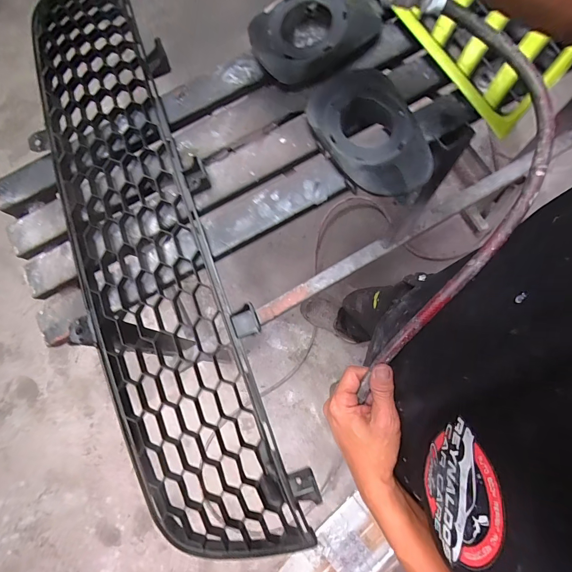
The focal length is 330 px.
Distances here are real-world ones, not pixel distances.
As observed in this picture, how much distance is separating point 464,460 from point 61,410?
153.0cm

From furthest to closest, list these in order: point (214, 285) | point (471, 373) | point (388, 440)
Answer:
1. point (214, 285)
2. point (388, 440)
3. point (471, 373)

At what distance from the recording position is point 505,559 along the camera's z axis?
7.34 inches

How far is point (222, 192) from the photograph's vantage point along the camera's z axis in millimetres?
457

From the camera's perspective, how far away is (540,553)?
171mm

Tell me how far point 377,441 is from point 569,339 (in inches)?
8.13

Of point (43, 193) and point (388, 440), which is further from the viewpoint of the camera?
point (43, 193)

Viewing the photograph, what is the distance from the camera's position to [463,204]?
2.796 feet

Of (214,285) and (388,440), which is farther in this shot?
(214,285)

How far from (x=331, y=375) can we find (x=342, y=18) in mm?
1125

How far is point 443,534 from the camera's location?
0.770 feet

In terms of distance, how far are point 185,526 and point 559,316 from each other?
0.453m

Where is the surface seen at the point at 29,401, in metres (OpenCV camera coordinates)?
(-1.036, 0.464, 1.284)

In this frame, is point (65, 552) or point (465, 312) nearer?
point (465, 312)

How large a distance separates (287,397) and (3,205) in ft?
3.535

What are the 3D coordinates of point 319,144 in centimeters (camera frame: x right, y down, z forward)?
(4.5, -19.7, 44.8)

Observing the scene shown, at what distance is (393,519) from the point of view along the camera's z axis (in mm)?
327

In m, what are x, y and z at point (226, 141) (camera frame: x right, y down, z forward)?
(-0.088, -0.211, 0.466)

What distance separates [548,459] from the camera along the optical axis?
17.8cm

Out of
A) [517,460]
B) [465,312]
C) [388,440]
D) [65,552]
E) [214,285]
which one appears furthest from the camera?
[65,552]

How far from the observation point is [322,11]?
46.5cm

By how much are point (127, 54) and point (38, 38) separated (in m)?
0.162

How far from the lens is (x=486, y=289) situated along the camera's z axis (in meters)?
0.253
